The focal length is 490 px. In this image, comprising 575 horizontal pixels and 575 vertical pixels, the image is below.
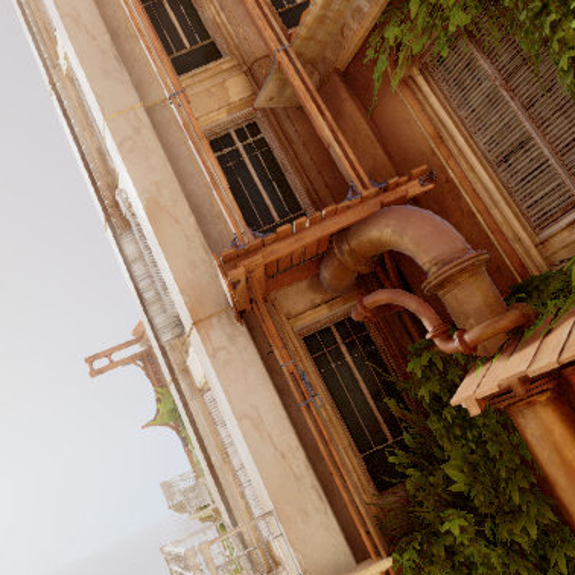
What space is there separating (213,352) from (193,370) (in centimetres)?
200

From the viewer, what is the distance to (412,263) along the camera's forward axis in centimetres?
653

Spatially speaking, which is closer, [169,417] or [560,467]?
[560,467]

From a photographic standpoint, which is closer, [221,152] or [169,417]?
[221,152]

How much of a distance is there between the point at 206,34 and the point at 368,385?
706cm

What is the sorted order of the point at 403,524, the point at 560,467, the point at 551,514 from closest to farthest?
the point at 560,467
the point at 551,514
the point at 403,524

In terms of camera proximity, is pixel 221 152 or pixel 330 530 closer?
pixel 330 530

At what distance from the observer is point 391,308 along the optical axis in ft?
21.4

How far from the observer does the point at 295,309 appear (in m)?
7.37

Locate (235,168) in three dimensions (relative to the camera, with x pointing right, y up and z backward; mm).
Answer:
(-938, 1984, -8527)

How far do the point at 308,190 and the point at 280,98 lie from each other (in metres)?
1.42

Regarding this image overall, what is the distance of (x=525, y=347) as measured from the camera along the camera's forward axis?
14.9 feet

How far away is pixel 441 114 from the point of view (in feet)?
20.8

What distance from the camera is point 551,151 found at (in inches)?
220

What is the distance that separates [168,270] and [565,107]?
5.23m

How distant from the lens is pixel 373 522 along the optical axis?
6.24 meters

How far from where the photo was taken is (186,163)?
26.3 feet

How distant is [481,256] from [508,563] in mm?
3566

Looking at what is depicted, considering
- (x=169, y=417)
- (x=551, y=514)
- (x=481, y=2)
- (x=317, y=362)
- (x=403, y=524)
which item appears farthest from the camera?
(x=169, y=417)

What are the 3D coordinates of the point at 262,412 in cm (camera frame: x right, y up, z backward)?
(-37, -175, -655)

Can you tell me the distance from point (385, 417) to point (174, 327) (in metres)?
4.30

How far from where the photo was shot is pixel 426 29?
244 inches

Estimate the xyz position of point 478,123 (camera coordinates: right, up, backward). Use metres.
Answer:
(2.24, 1.90, -6.31)
